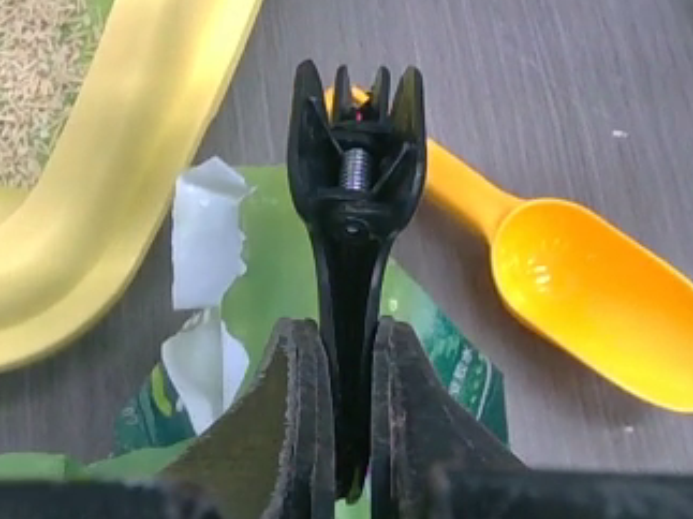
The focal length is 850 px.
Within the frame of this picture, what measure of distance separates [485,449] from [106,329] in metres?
0.324

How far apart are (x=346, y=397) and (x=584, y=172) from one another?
33.8 cm

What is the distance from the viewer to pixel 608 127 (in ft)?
1.487

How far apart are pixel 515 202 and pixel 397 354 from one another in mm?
273

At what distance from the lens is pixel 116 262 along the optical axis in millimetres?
307

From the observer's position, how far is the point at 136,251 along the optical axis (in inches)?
12.19

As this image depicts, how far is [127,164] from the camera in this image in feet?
1.008

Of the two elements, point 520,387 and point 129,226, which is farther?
point 520,387

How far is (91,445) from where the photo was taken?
0.370 metres

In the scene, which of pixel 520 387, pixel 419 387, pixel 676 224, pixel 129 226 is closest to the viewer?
pixel 419 387

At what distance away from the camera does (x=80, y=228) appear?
0.966 feet

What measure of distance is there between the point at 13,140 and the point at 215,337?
256mm

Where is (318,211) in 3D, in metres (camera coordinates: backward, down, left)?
(-0.144, -0.008, 0.005)

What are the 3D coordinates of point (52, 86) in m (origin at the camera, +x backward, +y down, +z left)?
(-0.417, -0.086, 0.145)

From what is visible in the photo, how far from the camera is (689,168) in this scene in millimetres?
451

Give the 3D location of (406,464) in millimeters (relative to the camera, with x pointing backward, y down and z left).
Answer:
(-84, 20, -6)

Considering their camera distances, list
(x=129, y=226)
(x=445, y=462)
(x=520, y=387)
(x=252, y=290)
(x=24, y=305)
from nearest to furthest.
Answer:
(x=445, y=462)
(x=252, y=290)
(x=24, y=305)
(x=129, y=226)
(x=520, y=387)

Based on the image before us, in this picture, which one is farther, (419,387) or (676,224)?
(676,224)

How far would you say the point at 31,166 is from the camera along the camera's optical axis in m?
0.403

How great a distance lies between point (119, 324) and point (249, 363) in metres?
0.212

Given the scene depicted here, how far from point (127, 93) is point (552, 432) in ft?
0.798

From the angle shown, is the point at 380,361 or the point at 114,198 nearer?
the point at 380,361

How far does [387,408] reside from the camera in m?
0.101
